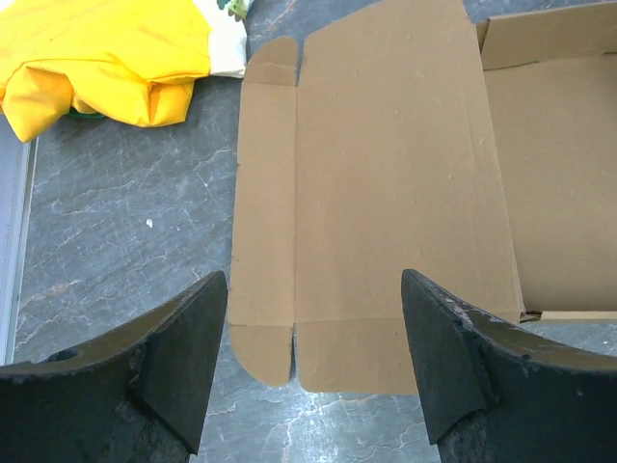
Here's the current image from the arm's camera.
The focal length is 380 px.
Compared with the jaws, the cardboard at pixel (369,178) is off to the right.
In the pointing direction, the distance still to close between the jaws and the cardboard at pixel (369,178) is 15.0 centimeters.
